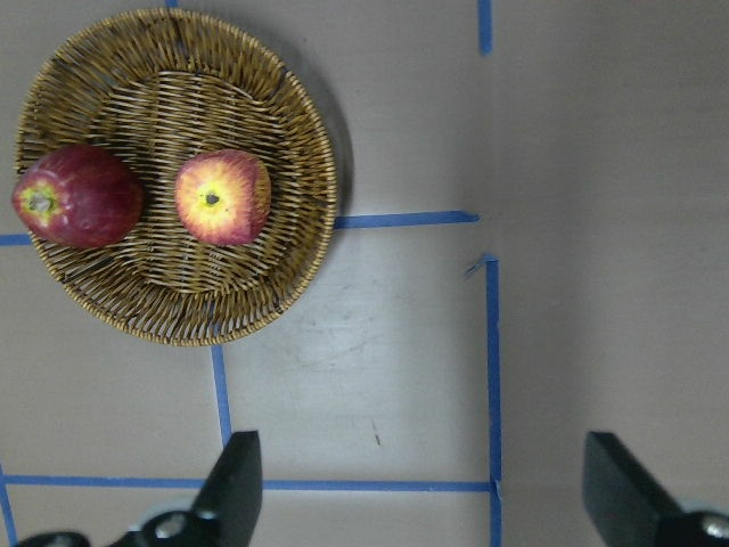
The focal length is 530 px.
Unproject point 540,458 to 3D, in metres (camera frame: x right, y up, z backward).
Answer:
(0.145, -0.158, -0.446)

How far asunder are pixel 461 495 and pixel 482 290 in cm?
18.4

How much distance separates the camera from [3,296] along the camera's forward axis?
46.2 centimetres

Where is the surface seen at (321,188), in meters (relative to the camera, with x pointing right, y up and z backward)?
(-0.036, 0.062, -0.392)

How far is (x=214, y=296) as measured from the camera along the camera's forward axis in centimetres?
43.7

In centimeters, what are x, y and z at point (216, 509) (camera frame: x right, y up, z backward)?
(-3.2, -5.0, -11.2)

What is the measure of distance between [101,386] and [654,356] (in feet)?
1.55

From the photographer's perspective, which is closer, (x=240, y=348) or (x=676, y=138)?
(x=676, y=138)

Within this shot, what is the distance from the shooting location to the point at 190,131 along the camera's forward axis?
41.1cm

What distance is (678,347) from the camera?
41.8 centimetres

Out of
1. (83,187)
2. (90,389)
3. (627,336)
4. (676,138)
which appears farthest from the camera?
(90,389)

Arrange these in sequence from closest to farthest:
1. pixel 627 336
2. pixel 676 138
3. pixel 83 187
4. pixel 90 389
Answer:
pixel 83 187
pixel 676 138
pixel 627 336
pixel 90 389

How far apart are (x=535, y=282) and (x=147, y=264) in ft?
1.04

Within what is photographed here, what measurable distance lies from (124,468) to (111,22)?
37.8cm

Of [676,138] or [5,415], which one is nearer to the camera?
[676,138]

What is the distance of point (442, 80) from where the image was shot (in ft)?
1.29

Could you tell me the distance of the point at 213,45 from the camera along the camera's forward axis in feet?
1.24

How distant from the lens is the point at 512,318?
425 mm

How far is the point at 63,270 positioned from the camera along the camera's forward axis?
1.359 ft

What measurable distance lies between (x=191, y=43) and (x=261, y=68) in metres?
0.06

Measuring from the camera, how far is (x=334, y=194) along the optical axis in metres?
0.38

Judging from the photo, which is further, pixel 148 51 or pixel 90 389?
pixel 90 389
